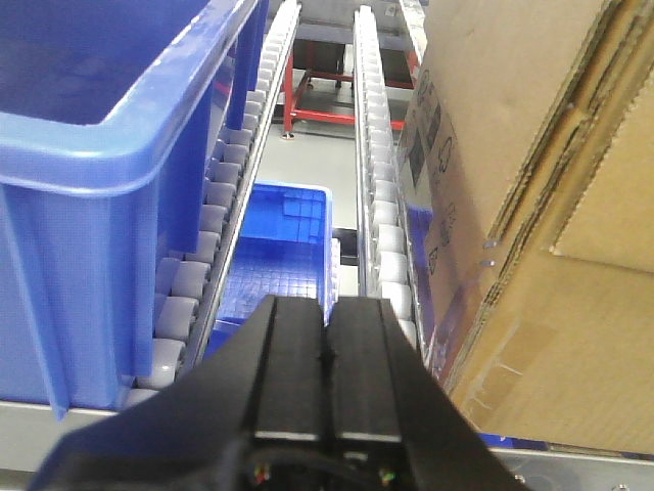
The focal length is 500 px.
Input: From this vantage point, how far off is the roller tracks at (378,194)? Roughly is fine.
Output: Roughly 20 in.
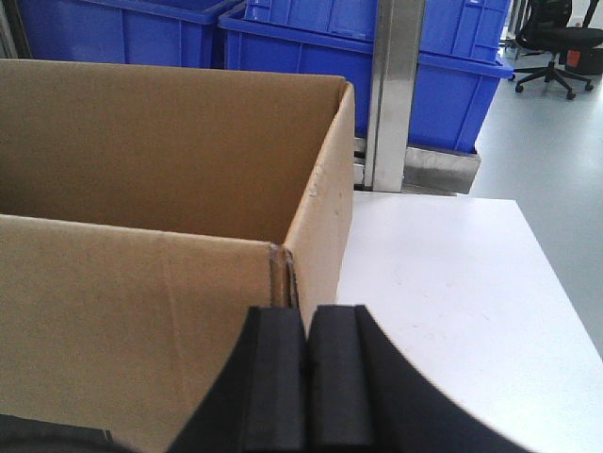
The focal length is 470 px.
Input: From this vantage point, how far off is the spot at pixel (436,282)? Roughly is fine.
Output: Roughly 22 in.
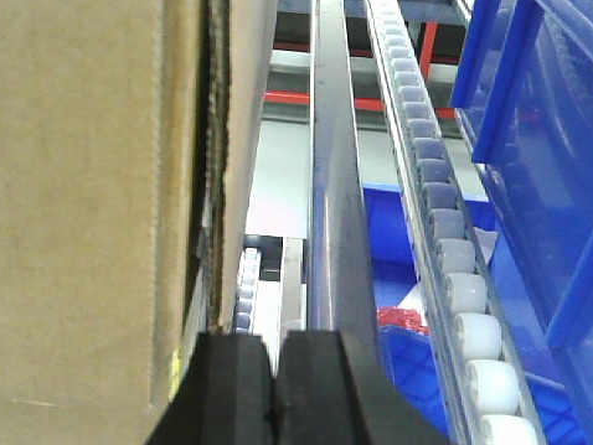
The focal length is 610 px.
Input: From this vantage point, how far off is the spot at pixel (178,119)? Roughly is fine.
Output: Roughly 4 in.
